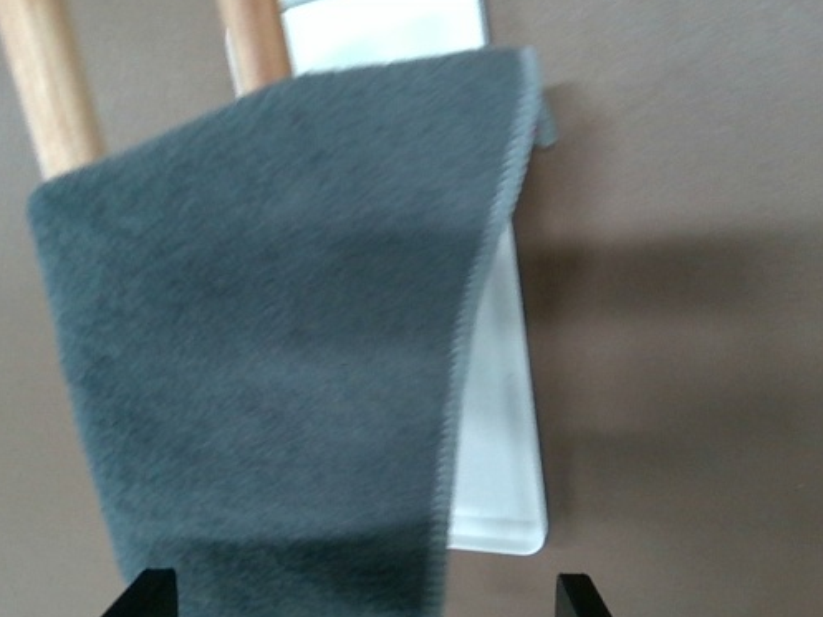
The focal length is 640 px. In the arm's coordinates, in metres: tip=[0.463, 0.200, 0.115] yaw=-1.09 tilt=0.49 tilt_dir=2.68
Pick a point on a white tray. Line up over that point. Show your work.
White tray: at (504, 437)
Going straight down, the gripper lands at: (368, 585)
Offset right in the picture: about 0.003 m
Offset up in the picture: about -0.018 m, ignoring height (the point only appears above the landing spot because of the viewpoint)
Picture right, in the arm's axes = (cos(yaw), sin(yaw)) = (cos(-1.09), sin(-1.09)) = (0.462, -0.887)
Picture up, in the arm's axes = (-sin(yaw), cos(yaw)) = (0.887, 0.462)
Move = offset right * picture right + offset up * picture up = 0.003 * (0.462, -0.887) + (-0.018) * (0.887, 0.462) = (-0.015, -0.011) m
New position = tip + move = (0.463, 0.200) + (-0.015, -0.011) = (0.448, 0.189) m
Length of the move = sqrt((-0.015)^2 + (-0.011)^2) = 0.019 m
Lined up before moving (within 0.02 m)? 0.019 < 0.02, so yes
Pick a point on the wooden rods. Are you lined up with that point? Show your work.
Wooden rods: at (32, 55)
Going straight down, the gripper lands at: (368, 585)
Offset right in the picture: about -0.077 m
Offset up in the picture: about 0.127 m
Picture right, in the arm's axes = (cos(yaw), sin(yaw)) = (cos(-1.09), sin(-1.09)) = (0.462, -0.887)
Picture up, in the arm's axes = (-sin(yaw), cos(yaw)) = (0.887, 0.462)
Move = offset right * picture right + offset up * picture up = -0.077 * (0.462, -0.887) + 0.127 * (0.887, 0.462) = (0.077, 0.127) m
New position = tip + move = (0.463, 0.200) + (0.077, 0.127) = (0.540, 0.327) m
Length of the move = sqrt(0.077^2 + 0.127^2) = 0.149 m
Lined up (within 0.02 m)? 0.149 >= 0.02, so no
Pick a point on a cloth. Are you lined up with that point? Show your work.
Cloth: at (274, 338)
Going straight down, the gripper lands at: (368, 585)
Offset right in the picture: about -0.026 m
Offset up in the picture: about 0.062 m
Picture right, in the arm's axes = (cos(yaw), sin(yaw)) = (cos(-1.09), sin(-1.09)) = (0.462, -0.887)
Picture up, in the arm's axes = (-sin(yaw), cos(yaw)) = (0.887, 0.462)
Move = offset right * picture right + offset up * picture up = -0.026 * (0.462, -0.887) + 0.062 * (0.887, 0.462) = (0.043, 0.052) m
New position = tip + move = (0.463, 0.200) + (0.043, 0.052) = (0.506, 0.252) m
Length of the move = sqrt(0.043^2 + 0.052^2) = 0.067 m
Lined up (within 0.02 m)? 0.067 >= 0.02, so no
